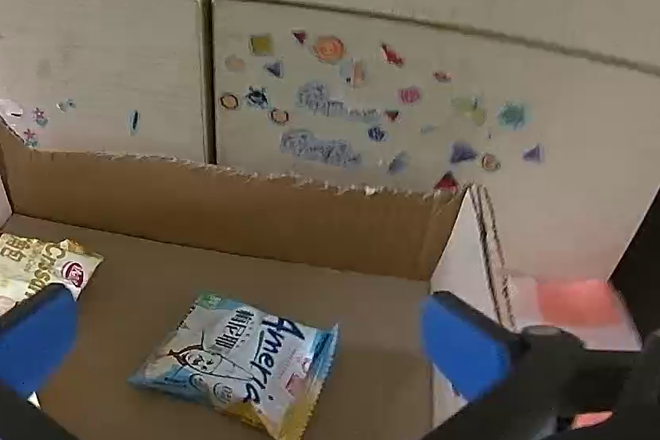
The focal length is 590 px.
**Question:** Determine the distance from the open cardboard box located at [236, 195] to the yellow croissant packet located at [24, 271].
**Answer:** Approx. 0.120 meters

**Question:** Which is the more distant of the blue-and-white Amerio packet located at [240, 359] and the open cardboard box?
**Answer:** The open cardboard box

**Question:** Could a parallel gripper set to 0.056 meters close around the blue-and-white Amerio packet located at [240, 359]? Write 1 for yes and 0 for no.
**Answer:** 0

